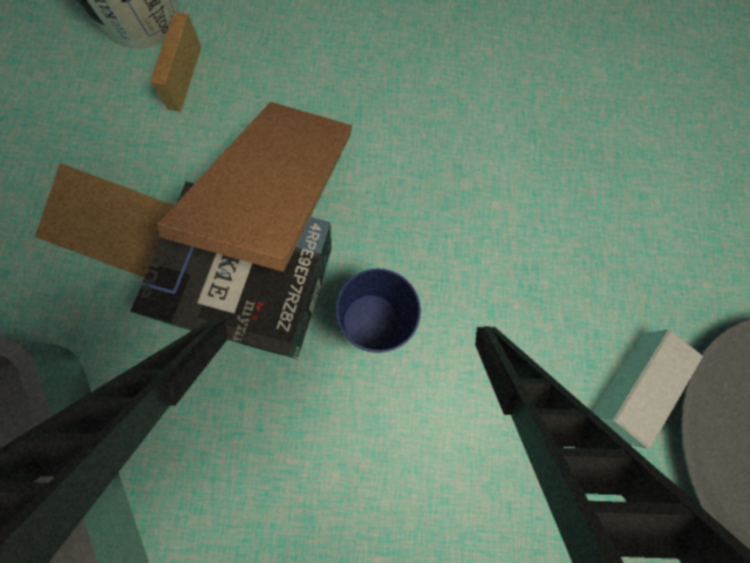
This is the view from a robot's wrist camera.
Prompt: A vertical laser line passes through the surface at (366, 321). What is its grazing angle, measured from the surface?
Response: ~90 degrees

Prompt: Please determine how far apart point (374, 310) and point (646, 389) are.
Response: ~19.2 cm

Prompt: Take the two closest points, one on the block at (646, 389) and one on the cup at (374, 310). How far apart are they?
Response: ~14.8 cm

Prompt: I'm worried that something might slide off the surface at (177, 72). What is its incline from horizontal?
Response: ~90 degrees

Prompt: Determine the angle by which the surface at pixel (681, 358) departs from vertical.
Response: ~90 degrees

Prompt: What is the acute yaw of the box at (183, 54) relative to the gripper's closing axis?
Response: ~82 degrees

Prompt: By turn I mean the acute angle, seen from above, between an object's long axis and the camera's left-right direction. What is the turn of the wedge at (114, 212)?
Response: ~20 degrees

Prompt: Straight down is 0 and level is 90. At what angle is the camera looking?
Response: ~15 degrees

